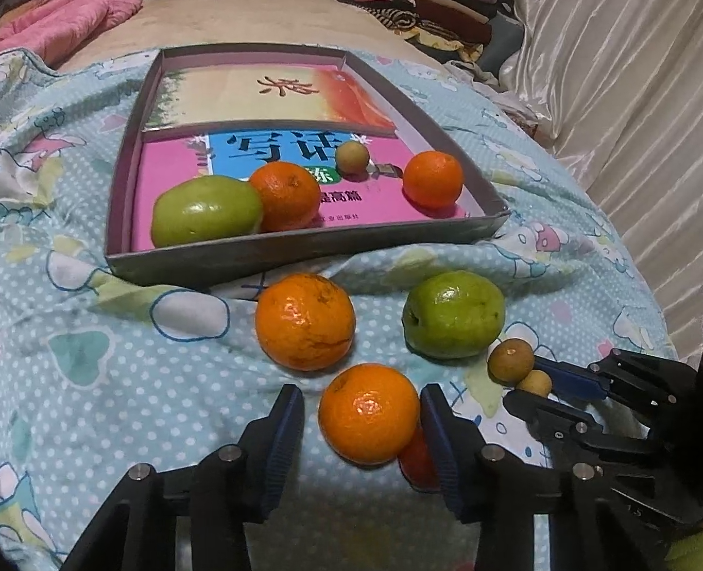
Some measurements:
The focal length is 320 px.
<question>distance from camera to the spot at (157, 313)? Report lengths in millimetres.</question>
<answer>106 millimetres, roughly.</answer>
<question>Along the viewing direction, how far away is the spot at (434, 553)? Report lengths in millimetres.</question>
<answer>Looks like 92 millimetres.</answer>
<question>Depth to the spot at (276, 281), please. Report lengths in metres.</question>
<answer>I'd estimate 0.122 metres.</answer>
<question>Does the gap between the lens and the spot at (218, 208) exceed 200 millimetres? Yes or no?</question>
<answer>No</answer>
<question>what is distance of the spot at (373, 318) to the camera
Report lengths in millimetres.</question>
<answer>Around 153 millimetres.</answer>
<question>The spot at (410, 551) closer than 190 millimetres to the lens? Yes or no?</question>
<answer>Yes</answer>
